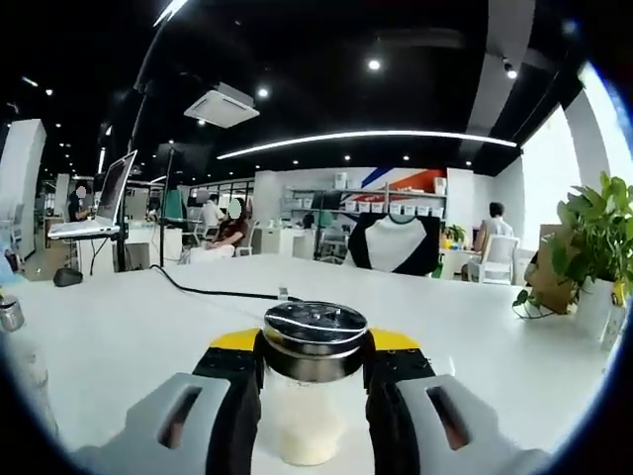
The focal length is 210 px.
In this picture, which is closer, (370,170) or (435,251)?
(435,251)

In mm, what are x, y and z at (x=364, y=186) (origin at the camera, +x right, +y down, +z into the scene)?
(1240, -1252, 5003)

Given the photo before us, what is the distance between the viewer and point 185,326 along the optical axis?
256mm

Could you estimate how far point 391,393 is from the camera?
0.167 ft

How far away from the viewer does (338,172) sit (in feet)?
17.220

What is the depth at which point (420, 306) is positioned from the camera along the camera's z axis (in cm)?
43.2

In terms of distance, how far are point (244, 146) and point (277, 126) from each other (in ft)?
3.830

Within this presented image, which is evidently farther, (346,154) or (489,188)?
(346,154)

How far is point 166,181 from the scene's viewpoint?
136.3cm

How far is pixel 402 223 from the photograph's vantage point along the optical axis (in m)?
0.914

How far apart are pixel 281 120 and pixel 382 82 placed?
208.9 cm

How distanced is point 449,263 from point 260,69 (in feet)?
11.319

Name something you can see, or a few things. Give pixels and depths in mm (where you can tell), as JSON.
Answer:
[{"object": "potted plant", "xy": [593, 243]}, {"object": "bottle", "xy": [314, 340], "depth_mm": 83}, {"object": "black cable", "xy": [218, 293]}]

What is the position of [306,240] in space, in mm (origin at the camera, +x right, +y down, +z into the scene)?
(-164, 79, 3996)

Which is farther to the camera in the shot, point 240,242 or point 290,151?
point 290,151

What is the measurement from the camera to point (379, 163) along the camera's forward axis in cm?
486.4

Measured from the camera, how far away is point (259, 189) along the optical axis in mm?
5380

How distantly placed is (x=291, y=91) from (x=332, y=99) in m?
0.674
